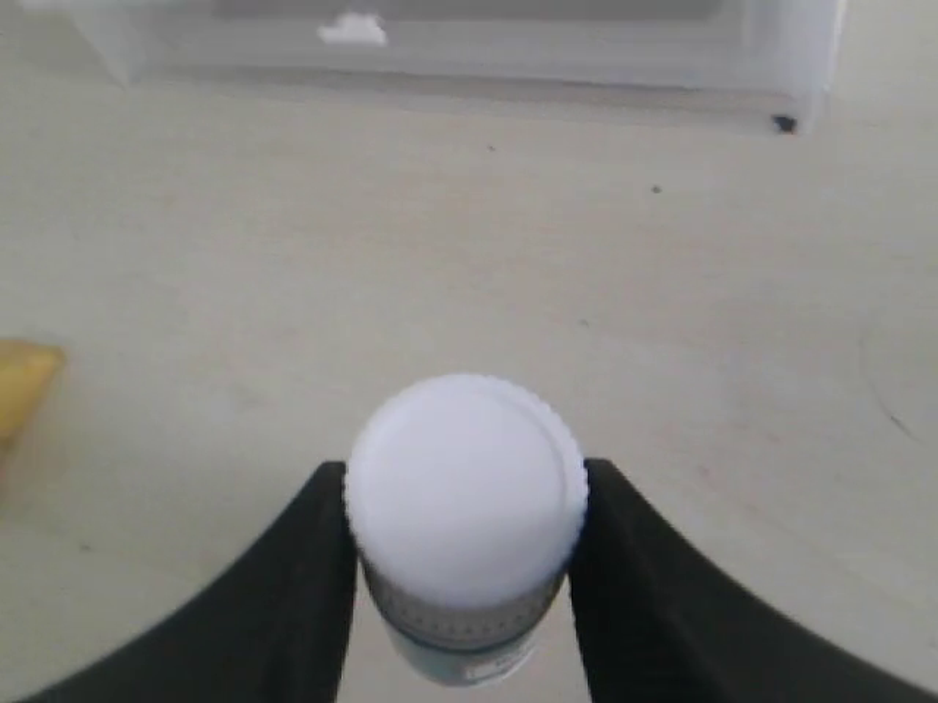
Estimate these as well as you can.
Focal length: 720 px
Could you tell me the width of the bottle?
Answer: roughly 0.032m
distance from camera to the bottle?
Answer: roughly 0.096m
